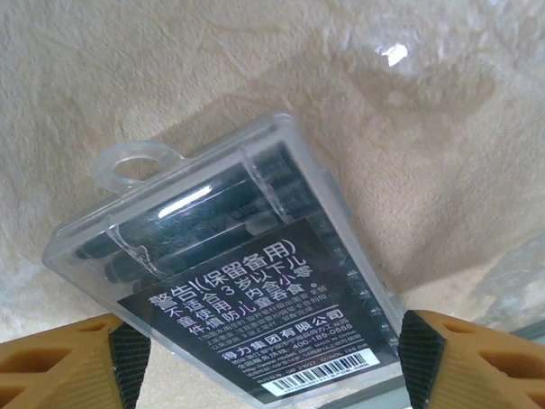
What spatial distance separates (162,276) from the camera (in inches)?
2.91

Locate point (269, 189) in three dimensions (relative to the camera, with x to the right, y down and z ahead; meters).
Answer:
(0.000, -0.003, 0.062)

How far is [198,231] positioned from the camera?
0.067 metres

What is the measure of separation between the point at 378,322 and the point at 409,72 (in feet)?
0.203

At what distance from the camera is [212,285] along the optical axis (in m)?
0.076

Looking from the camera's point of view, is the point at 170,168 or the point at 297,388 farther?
the point at 297,388

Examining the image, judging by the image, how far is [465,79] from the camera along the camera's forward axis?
0.061m

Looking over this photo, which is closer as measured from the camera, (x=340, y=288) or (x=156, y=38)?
(x=156, y=38)

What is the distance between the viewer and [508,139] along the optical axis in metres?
0.070

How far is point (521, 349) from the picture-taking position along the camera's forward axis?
0.070 m

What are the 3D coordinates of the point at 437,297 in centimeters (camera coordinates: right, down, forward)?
(4.8, 2.7, 10.2)

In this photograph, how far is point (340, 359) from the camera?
101 millimetres

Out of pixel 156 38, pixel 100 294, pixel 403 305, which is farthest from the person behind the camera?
pixel 403 305

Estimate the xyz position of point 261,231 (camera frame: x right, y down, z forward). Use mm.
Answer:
(-2, 5, 68)

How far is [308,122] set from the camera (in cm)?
6.5

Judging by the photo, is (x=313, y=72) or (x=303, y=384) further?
(x=303, y=384)

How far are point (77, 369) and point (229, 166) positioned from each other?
0.151 feet

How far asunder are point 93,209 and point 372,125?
0.191ft

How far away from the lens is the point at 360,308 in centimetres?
8.6

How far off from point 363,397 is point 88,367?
0.122 m

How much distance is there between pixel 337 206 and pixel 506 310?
3.21 inches

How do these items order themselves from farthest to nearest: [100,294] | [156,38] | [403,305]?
[403,305]
[100,294]
[156,38]

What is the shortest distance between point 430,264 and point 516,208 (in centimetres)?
2.4
